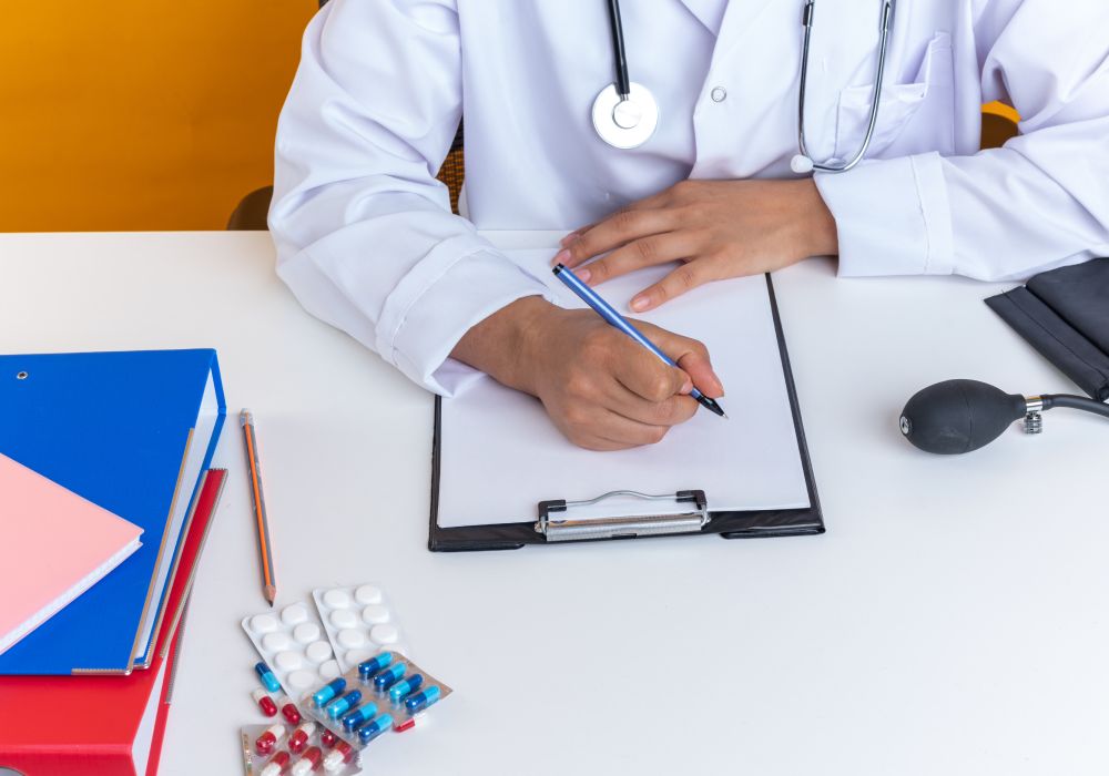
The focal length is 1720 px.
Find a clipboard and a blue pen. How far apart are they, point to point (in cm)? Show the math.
Clipboard: at (638, 524), depth ≈ 99.5 cm
Blue pen: at (624, 326), depth ≈ 106.6 cm
Gap across the image ≈ 11.7 cm
Depth gap = 106.6 − 99.5 = 7.1 cm
Distance = √(gap across the image² + depth gap²) = √(11.7² + 7.1²) = 13.7 cm
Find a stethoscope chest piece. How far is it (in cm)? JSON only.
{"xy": [626, 116], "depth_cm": 123.4}
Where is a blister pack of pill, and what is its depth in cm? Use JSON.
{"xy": [374, 698], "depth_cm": 91.3}
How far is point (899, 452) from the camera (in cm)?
105.0
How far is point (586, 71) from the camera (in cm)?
124.2
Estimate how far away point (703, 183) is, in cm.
125.3
